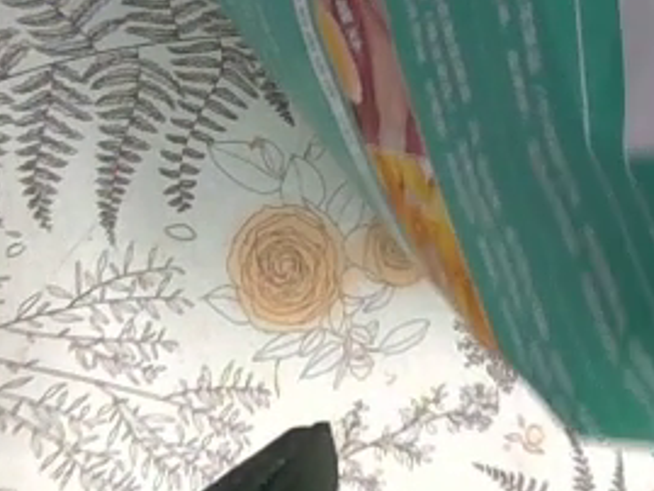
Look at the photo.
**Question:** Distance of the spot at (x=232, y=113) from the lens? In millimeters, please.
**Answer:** Depth: 335 millimeters.

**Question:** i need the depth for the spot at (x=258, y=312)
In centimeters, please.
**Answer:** 33.7 centimeters from the camera.

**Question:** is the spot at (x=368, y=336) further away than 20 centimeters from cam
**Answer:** Yes

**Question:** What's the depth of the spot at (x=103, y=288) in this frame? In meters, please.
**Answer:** Close to 0.318 meters.

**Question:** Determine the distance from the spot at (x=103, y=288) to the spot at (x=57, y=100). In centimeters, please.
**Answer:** Straight line: 5.4 centimeters.

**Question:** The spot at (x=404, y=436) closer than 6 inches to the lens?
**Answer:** No

